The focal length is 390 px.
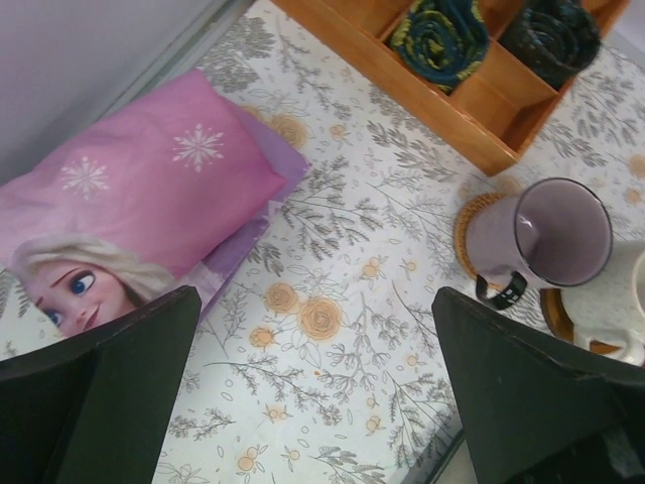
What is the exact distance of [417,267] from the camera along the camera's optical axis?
0.384 m

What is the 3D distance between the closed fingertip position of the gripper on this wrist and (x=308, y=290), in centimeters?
21.6

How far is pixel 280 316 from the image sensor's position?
1.171ft

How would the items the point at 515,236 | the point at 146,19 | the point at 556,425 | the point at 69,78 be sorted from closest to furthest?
1. the point at 556,425
2. the point at 515,236
3. the point at 69,78
4. the point at 146,19

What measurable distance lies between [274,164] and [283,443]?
0.246 m

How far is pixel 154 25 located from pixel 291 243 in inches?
9.54

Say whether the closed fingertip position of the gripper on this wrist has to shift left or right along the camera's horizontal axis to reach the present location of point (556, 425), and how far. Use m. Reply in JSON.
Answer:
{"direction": "right", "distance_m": 0.048}

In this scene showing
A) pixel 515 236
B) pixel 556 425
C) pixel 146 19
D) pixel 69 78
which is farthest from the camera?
pixel 146 19

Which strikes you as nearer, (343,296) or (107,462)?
(107,462)

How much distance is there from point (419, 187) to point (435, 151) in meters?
0.044

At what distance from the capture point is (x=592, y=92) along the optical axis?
1.473 feet

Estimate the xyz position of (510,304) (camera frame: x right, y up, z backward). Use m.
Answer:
(0.145, -0.044, -0.305)

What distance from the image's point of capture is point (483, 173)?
0.411 meters

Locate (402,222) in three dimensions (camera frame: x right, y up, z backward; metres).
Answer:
(0.077, 0.025, -0.389)

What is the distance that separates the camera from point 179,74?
0.381m

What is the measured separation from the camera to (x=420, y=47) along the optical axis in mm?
376

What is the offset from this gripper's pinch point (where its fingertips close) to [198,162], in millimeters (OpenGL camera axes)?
(-100, 88, -169)

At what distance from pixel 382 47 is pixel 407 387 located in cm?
31.6

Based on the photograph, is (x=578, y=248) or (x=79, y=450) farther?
(x=578, y=248)

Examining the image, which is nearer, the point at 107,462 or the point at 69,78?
the point at 107,462

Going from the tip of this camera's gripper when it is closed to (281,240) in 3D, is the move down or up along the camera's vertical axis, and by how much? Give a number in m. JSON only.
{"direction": "up", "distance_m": 0.025}

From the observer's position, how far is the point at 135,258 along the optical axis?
30.7cm

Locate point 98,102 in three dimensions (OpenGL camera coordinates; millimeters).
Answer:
(-217, 139, -371)

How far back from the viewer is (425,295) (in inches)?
15.00

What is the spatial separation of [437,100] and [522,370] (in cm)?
32.9

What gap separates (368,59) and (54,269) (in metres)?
0.329

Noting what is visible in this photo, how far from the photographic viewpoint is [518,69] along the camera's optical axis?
387 millimetres
